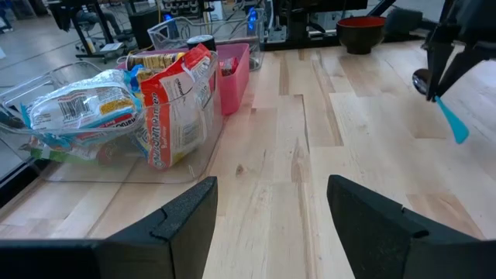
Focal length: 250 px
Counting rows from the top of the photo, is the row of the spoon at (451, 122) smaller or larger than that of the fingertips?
smaller
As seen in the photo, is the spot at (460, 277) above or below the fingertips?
below
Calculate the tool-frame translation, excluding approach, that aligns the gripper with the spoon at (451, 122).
right by 23.5 cm; down by 2.6 cm
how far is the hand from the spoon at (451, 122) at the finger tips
approx. 30.8 cm
